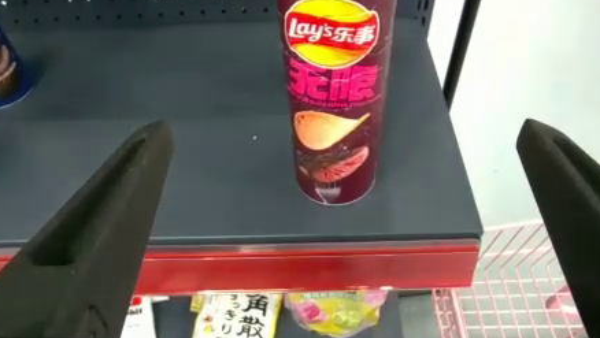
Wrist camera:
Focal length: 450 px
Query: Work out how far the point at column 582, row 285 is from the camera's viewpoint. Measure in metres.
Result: 0.10m
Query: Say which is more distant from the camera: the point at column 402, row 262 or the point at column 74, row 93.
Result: The point at column 74, row 93
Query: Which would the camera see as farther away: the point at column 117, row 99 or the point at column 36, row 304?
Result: The point at column 117, row 99
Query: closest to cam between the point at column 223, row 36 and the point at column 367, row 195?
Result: The point at column 367, row 195
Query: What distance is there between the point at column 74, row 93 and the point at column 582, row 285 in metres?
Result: 0.48m
